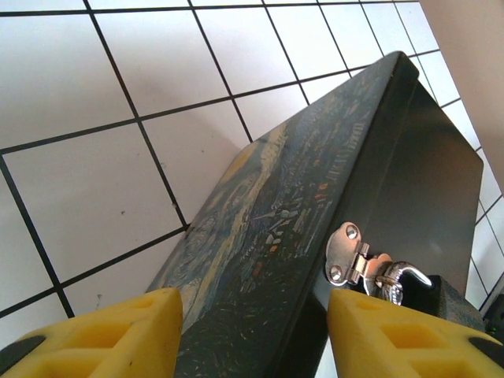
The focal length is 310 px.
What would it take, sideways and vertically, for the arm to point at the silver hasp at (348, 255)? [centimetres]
3.4 to the right / 0.0 up
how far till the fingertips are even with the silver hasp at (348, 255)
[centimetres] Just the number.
2.3
